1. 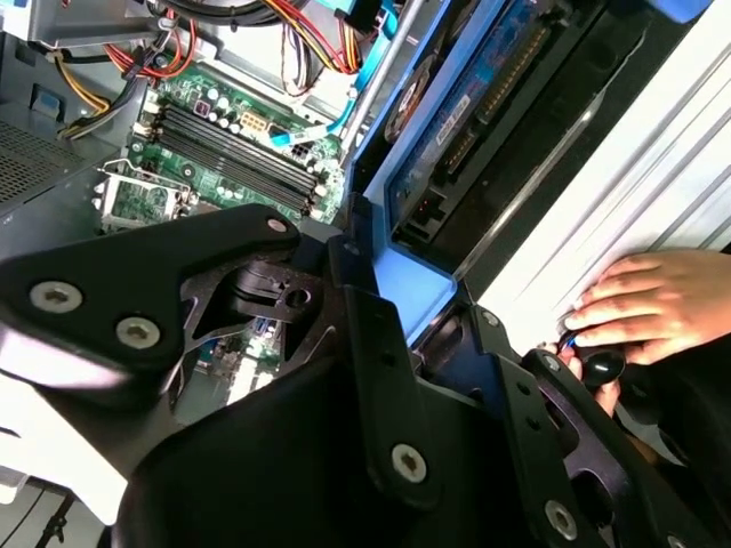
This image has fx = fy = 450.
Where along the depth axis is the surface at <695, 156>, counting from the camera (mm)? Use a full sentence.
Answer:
Relative to the camera, the surface at <695, 156> sits at a depth of 384mm.
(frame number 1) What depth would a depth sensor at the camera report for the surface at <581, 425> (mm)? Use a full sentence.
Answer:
As far as I can tell, the surface at <581, 425> is 103mm from the camera.
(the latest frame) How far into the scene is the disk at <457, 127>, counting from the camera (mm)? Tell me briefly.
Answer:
Measured from the camera, the disk at <457, 127> is 124mm away.
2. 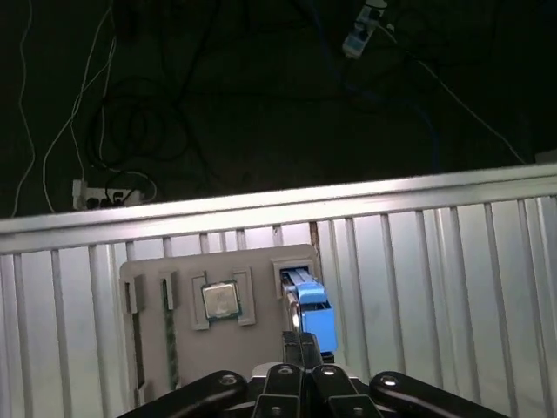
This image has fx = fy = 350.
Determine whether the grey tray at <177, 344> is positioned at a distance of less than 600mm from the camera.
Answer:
Yes.
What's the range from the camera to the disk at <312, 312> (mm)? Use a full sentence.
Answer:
Along the camera's viewing axis, the disk at <312, 312> is 215mm out.
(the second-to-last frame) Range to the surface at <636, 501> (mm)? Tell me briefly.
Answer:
The depth of the surface at <636, 501> is 86mm.
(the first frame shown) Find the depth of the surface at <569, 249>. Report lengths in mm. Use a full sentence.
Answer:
As far as I can tell, the surface at <569, 249> is 431mm from the camera.
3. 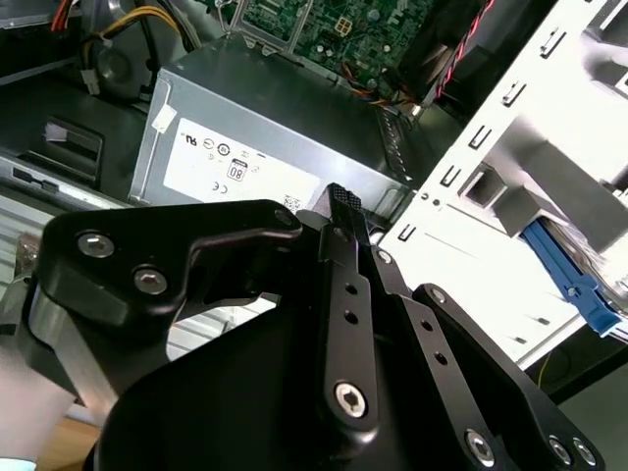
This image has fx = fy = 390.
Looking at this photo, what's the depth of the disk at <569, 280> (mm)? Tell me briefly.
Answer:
The camera is separated from the disk at <569, 280> by 288mm.
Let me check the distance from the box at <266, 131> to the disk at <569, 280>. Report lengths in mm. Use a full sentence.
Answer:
A string stretched from the box at <266, 131> to the disk at <569, 280> would measure 250mm.
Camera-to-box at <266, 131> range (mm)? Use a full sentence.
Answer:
Seen from the camera, the box at <266, 131> lies at a depth of 197mm.
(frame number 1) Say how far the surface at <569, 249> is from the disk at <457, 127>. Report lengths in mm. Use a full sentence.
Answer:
The distance of the surface at <569, 249> from the disk at <457, 127> is about 352mm.
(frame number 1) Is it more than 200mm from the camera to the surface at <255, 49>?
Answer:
Yes.
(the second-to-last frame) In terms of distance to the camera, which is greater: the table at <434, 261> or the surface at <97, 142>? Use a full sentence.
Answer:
Of the table at <434, 261> and the surface at <97, 142>, the more distant from the viewpoint is the surface at <97, 142>.
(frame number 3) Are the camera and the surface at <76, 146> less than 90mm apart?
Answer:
No.
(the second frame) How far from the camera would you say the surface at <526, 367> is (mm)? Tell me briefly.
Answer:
The surface at <526, 367> sits 380mm from the camera.
